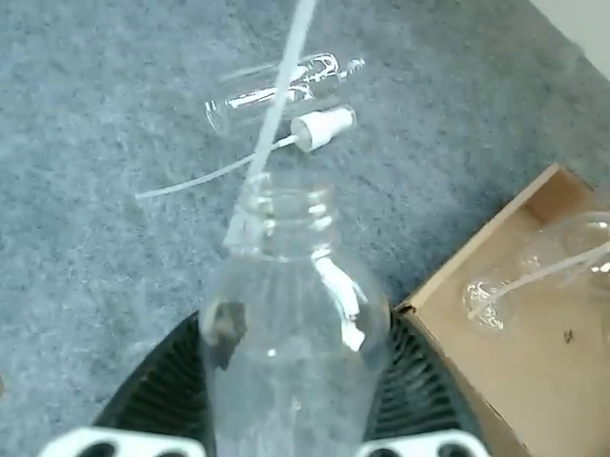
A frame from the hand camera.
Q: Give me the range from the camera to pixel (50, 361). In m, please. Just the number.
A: 0.195
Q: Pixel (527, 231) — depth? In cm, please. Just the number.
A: 29.1
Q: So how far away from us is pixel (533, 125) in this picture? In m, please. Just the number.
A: 0.344
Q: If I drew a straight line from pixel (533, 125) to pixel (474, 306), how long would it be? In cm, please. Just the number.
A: 17.5
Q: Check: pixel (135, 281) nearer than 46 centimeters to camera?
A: yes
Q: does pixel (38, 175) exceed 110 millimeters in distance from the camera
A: yes
